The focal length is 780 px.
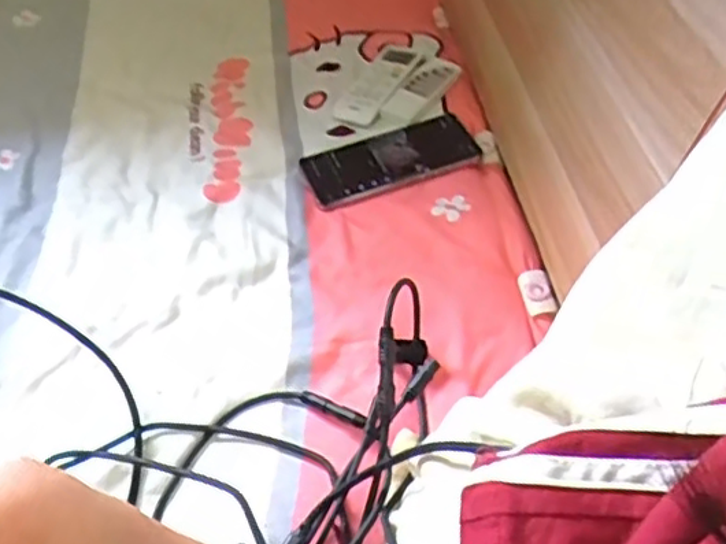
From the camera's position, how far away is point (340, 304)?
633mm

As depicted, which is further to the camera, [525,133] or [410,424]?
[525,133]

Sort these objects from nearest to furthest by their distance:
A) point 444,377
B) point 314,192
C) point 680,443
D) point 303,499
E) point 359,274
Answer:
point 680,443, point 303,499, point 444,377, point 359,274, point 314,192

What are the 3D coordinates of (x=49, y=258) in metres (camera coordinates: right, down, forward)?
(-0.281, -0.012, 0.696)

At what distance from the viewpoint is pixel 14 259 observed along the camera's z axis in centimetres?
68.8

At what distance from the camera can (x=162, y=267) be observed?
0.680 metres

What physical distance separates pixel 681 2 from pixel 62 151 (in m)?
0.596

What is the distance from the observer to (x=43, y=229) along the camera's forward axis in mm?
719

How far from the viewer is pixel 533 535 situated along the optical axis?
0.282 metres

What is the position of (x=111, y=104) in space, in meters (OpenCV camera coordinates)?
(-0.275, -0.183, 0.848)

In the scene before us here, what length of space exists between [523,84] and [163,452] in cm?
44.6

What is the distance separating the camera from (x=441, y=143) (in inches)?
30.19

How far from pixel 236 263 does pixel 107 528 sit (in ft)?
1.686

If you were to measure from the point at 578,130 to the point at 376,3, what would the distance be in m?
0.539

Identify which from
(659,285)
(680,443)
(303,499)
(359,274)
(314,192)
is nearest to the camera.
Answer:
(680,443)

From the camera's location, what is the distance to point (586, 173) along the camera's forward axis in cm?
57.5

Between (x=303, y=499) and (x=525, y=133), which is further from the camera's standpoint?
(x=525, y=133)

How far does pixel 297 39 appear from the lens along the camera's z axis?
90.9cm

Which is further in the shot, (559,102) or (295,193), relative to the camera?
(295,193)

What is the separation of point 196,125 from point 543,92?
0.359 metres

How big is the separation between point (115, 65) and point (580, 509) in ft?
2.580

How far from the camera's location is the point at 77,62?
904mm

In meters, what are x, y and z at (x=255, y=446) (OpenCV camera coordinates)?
(-0.075, 0.121, 0.537)
